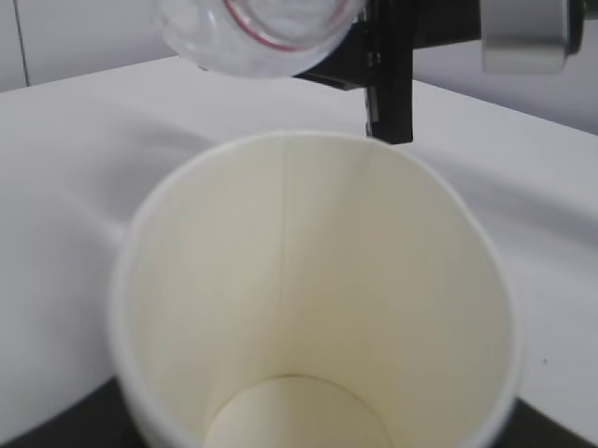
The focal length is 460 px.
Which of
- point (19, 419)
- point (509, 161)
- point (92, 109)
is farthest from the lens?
point (509, 161)

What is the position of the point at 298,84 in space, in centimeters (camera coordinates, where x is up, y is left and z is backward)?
(14.0, 0.1, -51.8)

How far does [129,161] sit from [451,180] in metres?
0.24

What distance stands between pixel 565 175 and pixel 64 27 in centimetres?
46.0

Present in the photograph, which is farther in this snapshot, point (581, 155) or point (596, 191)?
point (581, 155)

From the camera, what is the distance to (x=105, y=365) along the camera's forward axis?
0.18 meters

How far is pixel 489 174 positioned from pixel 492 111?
192 mm

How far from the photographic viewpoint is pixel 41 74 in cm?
40.1

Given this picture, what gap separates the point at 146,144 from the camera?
0.34 metres

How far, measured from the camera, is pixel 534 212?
0.34 m

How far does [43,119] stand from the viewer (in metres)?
0.34

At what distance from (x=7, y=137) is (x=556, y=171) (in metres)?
0.44

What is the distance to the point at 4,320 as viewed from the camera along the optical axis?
0.19 m

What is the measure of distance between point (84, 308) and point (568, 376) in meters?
0.22

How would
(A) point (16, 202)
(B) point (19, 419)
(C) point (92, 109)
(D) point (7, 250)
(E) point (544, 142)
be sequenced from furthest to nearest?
(E) point (544, 142), (C) point (92, 109), (A) point (16, 202), (D) point (7, 250), (B) point (19, 419)

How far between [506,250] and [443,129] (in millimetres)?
207

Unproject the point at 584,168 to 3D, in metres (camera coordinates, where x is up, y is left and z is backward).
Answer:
(0.038, -0.267, -0.434)

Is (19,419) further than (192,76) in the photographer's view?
No

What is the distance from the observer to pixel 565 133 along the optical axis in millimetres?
516

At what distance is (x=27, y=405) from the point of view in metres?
0.16

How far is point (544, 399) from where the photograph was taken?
0.648 ft

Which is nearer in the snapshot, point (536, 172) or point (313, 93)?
point (536, 172)

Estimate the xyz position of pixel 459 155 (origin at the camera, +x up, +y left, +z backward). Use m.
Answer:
(0.048, -0.144, -0.415)
